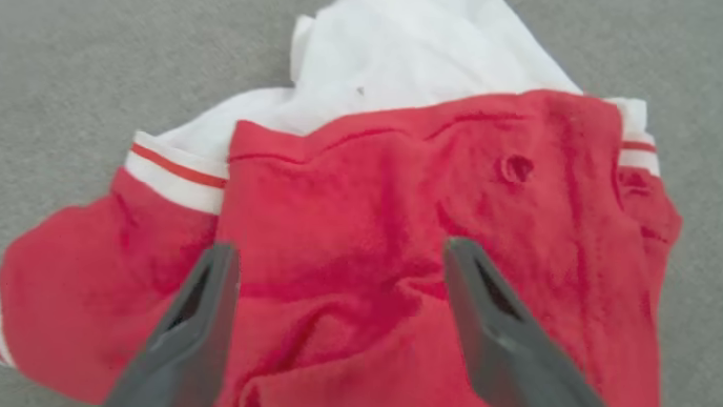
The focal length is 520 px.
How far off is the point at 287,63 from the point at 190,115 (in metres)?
0.053

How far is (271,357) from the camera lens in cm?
13.2

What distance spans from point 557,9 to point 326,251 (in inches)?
8.49

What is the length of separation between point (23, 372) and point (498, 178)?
15.9cm

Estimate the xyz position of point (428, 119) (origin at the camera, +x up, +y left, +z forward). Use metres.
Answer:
(0.025, -0.020, 0.157)

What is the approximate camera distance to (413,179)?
149 millimetres

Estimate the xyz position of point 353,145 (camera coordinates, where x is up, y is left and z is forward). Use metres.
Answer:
(0.017, 0.002, 0.151)

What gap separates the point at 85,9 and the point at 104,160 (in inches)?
4.17

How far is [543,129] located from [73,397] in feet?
0.545

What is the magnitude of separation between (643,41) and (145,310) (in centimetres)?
27.6

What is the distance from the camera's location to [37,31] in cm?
25.7

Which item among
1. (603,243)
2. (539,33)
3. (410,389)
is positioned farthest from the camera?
(539,33)

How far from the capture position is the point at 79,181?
209mm

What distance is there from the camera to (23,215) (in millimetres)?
200

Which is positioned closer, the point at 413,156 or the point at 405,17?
the point at 413,156

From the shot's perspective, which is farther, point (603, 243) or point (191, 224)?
point (191, 224)

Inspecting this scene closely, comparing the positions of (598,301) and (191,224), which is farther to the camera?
(191,224)

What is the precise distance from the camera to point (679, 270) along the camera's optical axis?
21.7cm

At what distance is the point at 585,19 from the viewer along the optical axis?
0.922 ft

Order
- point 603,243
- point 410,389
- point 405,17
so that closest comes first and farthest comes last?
point 410,389 < point 603,243 < point 405,17

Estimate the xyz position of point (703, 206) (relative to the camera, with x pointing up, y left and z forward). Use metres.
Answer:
(-0.002, -0.154, 0.233)

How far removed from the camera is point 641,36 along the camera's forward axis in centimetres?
27.9

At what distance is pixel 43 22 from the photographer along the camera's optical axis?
261 millimetres
